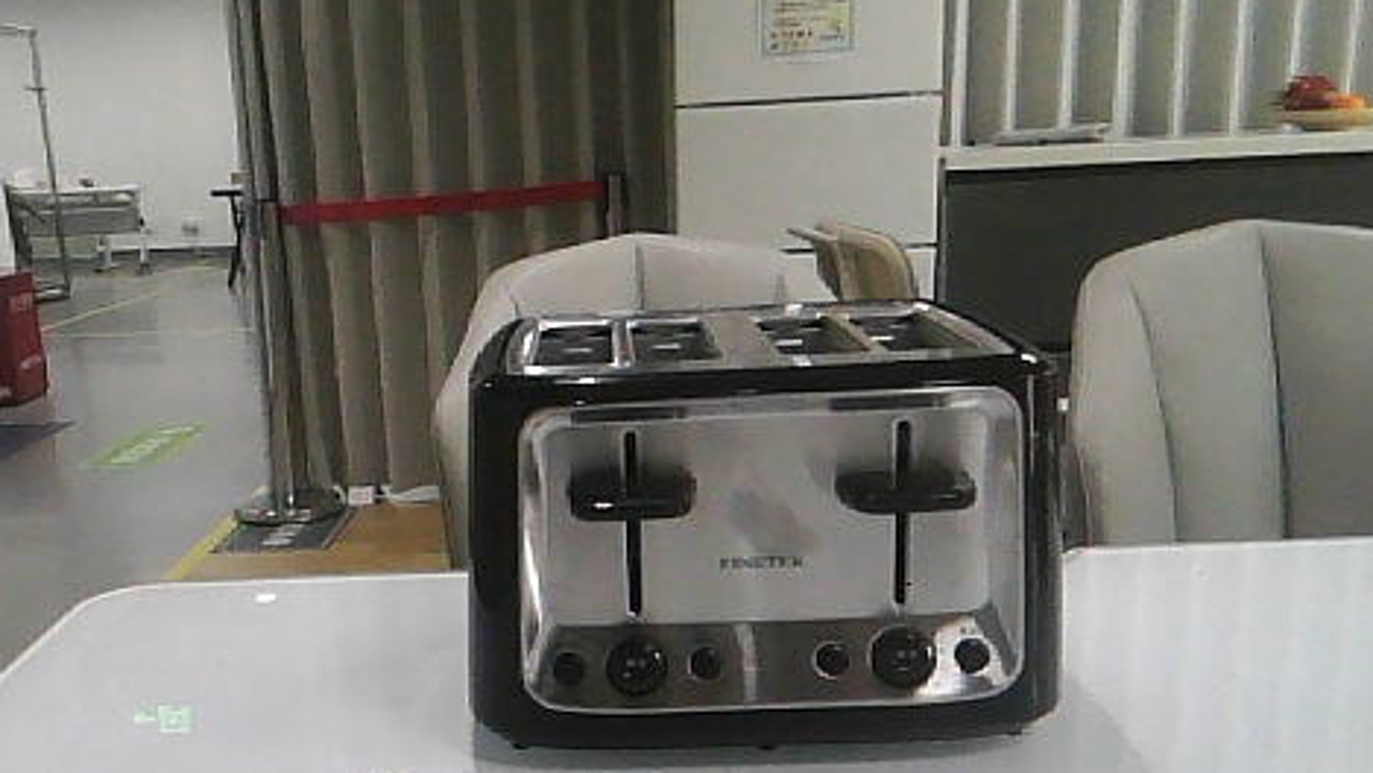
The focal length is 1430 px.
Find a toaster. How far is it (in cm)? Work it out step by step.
Position in the image: (768, 525)
Endpoints: (471, 532), (1056, 517)
Size in pixels = sqrt((1056 - 471)**2 + (532 - 517)**2) = 585 px
Actual size ~ 25.2 cm
Distance from the camera = focal length * actual size / size in pixels = 1430 * 25.2 / 585 = 61.6 cm
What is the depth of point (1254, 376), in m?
1.397
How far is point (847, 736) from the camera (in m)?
0.633
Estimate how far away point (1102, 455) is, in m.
1.298
